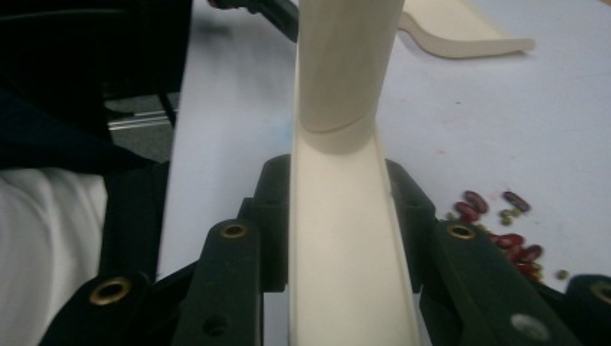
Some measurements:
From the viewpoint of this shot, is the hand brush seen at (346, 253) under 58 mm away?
No.
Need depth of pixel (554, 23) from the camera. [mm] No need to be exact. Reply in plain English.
It's 344 mm away.
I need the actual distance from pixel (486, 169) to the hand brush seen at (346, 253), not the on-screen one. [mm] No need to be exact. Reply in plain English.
Somewhere around 170 mm.
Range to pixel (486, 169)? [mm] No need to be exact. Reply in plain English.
About 204 mm from the camera.
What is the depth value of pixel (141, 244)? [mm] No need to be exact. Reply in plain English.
It's 215 mm away.
